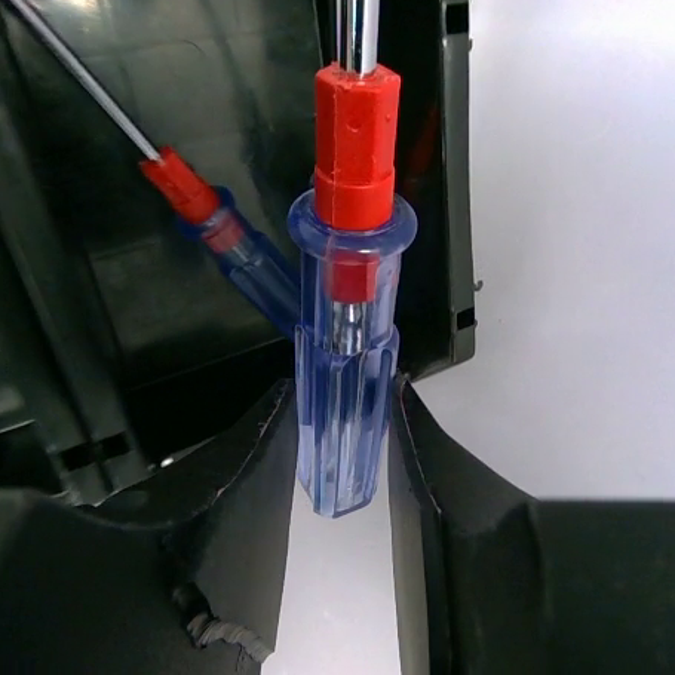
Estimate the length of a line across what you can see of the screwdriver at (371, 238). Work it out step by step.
Physical span ~ 2.1 cm
Edges: (296, 241), (413, 237)
Apparent span = sqrt((413 - 296)**2 + (241 - 237)**2) = 117 px
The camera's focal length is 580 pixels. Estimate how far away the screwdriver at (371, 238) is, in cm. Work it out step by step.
Depth = focal length * physical span / apparent span = 580 * 2.1 / 117 = 10.4 cm
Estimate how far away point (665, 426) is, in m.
0.157
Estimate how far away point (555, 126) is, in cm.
20.7
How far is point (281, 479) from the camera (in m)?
0.109
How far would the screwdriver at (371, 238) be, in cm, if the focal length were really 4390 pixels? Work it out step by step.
Depth = focal length * physical span / apparent span = 4390 * 2.1 / 117 = 78.8 cm
